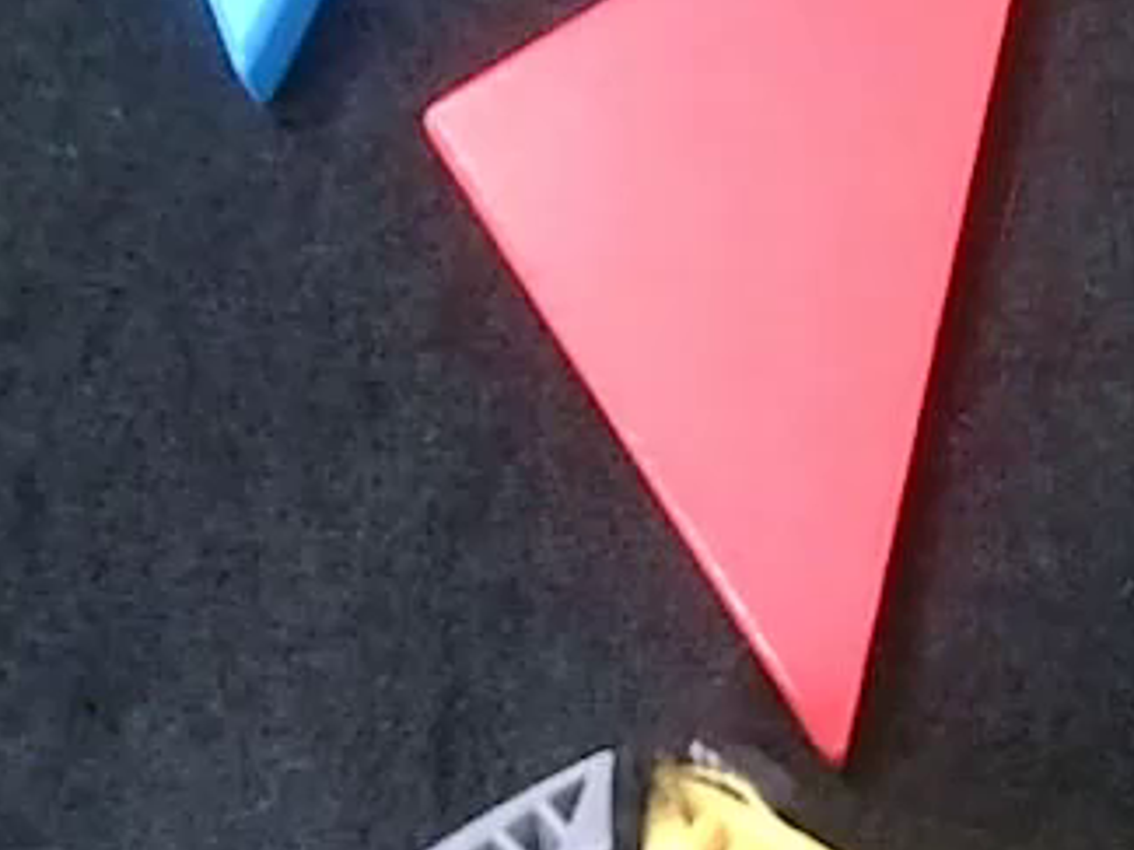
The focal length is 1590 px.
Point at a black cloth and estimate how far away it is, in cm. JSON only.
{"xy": [145, 533], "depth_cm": 14.7}
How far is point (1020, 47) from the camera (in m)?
0.147
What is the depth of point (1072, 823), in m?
0.139
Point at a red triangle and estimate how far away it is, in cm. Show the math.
Pixel: (722, 173)
Opposite edges: (431, 136), (954, 250)
Size in the image = √((954 - 431)² + (250 - 136)²) = 535 px
Actual size ≈ 4.8 cm
Depth = focal length · actual size / size in the image = 1590 · 4.8 / 535 = 14.3 cm
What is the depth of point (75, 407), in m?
0.149
